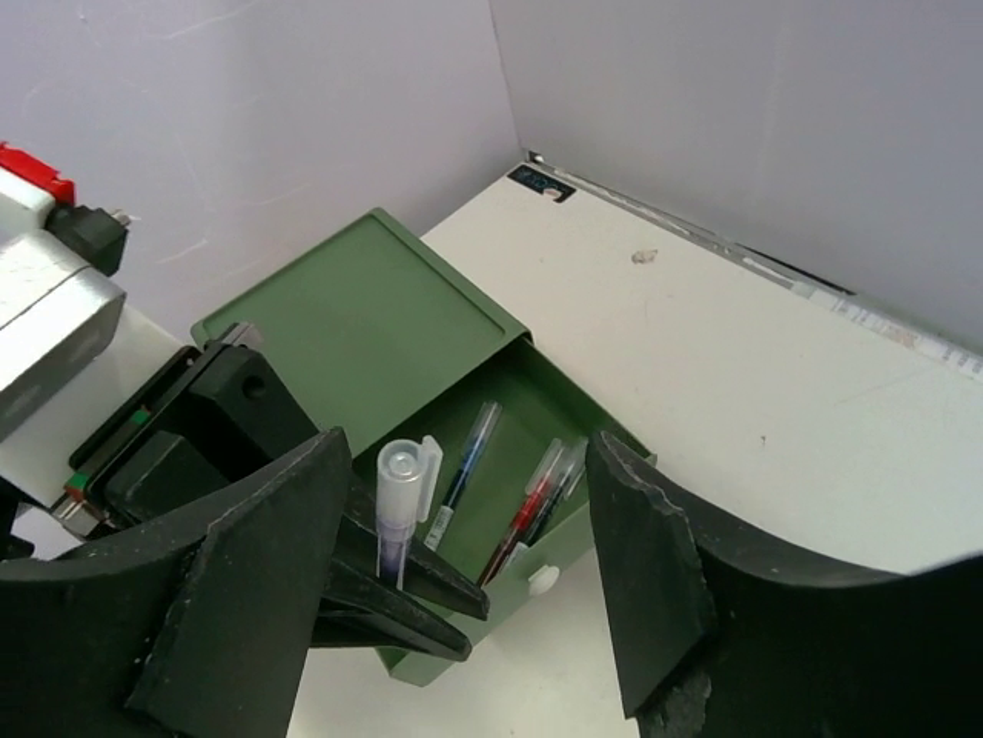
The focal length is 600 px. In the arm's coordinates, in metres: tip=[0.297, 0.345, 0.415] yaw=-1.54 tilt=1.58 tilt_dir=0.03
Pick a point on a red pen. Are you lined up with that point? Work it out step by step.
Red pen: pixel (538, 491)
Spot straight below the gripper: (596, 728)
Error right in the picture ≈ -0.014 m
Error up in the picture ≈ 0.112 m
Picture right, in the arm's axes = (cos(yaw), sin(yaw)) = (cos(-1.54), sin(-1.54)) = (0.031, -1.000)
Picture up, in the arm's axes = (-sin(yaw), cos(yaw)) = (1.000, 0.031)
Move = error right × picture right + error up × picture up = -0.014 × (0.031, -1.000) + 0.112 × (1.000, 0.031) = (0.112, 0.017) m
New position = tip + move = (0.297, 0.345) + (0.112, 0.017) = (0.409, 0.362) m
Length of the move = √(0.112² + 0.017²) = 0.113 m
Lined up (within 0.02 m)? 0.113 ≥ 0.02, so no
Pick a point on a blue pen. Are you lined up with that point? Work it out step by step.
Blue pen: pixel (489, 414)
Spot straight below the gripper: (596, 728)
Error right in the picture ≈ -0.046 m
Error up in the picture ≈ 0.175 m
Picture right, in the arm's axes = (cos(yaw), sin(yaw)) = (cos(-1.54), sin(-1.54)) = (0.031, -1.000)
Picture up, in the arm's axes = (-sin(yaw), cos(yaw)) = (1.000, 0.031)
Move = error right × picture right + error up × picture up = -0.046 × (0.031, -1.000) + 0.175 × (1.000, 0.031) = (0.174, 0.051) m
New position = tip + move = (0.297, 0.345) + (0.174, 0.051) = (0.471, 0.396) m
Length of the move = √(0.174² + 0.051²) = 0.181 m
Lined up (within 0.02 m)? 0.181 ≥ 0.02, so no
